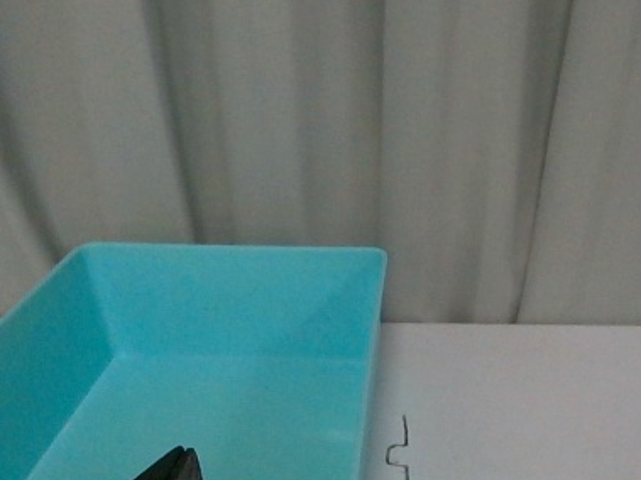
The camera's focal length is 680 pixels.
Q: Check: pixel (290, 257) nearer than 35 in to camera?
A. Yes
B. No
A: A
Q: Tell me the distance from the camera to pixel (295, 164).
A. 14.4 in
B. 21.3 in
A: B
Q: From the viewpoint of this shot, is pixel (114, 345) under 10 in away?
A. Yes
B. No
A: B
